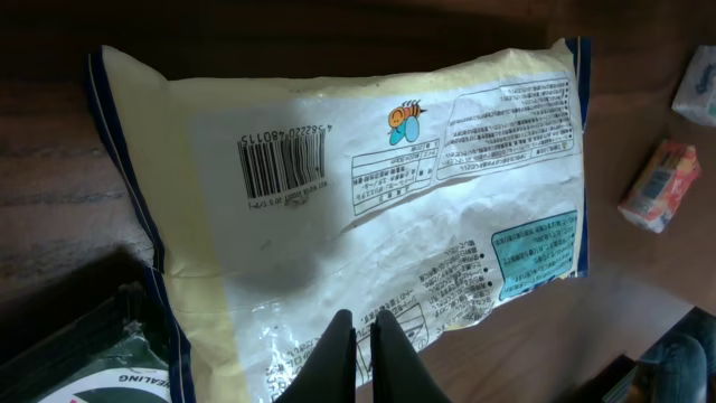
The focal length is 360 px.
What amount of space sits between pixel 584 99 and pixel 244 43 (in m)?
0.166

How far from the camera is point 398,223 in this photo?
0.434 feet

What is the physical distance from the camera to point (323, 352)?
7.2 centimetres

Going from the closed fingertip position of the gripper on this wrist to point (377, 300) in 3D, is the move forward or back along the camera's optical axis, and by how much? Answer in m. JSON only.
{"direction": "forward", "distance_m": 0.033}

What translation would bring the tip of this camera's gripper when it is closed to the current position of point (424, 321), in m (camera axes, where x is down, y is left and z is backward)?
(0.012, -0.026, -0.045)

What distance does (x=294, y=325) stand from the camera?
0.356 ft

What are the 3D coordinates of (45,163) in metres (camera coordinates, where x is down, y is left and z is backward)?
(-0.011, 0.090, -0.102)

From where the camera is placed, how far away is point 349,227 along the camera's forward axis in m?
0.118

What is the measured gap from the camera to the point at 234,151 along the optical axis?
3.66 inches

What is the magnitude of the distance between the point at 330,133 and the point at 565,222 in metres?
0.135

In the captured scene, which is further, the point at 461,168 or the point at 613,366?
the point at 613,366

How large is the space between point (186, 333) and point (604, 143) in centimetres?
31.2

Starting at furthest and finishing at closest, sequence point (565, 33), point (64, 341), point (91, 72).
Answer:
point (565, 33)
point (64, 341)
point (91, 72)

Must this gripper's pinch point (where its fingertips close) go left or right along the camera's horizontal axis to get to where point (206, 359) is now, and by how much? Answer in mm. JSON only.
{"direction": "left", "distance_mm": 42}

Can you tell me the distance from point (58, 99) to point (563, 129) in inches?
7.61

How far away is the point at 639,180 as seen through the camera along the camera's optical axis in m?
0.327

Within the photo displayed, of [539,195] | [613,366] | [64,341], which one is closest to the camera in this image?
[64,341]

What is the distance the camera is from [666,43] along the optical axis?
0.922 feet

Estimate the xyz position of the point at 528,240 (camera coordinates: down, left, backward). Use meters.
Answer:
(0.018, -0.078, -0.168)

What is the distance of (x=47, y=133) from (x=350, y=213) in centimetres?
8.9

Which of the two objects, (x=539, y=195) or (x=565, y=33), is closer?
(x=539, y=195)

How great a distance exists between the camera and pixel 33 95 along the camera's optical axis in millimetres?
96

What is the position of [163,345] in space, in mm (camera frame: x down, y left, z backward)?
(45, 62, -114)

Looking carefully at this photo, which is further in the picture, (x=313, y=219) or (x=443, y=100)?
(x=443, y=100)

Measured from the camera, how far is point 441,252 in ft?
0.479

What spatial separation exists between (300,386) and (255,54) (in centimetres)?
10.6

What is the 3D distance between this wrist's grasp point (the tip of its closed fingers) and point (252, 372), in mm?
35
